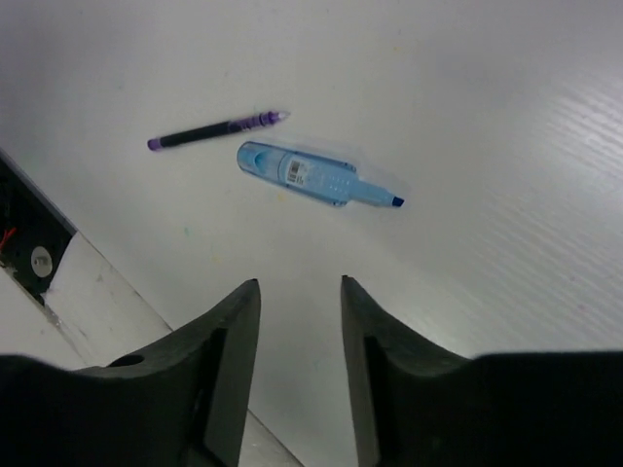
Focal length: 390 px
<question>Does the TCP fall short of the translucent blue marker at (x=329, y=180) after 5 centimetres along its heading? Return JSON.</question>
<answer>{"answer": true}</answer>
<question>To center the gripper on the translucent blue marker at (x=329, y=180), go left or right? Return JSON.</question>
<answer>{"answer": "right"}</answer>
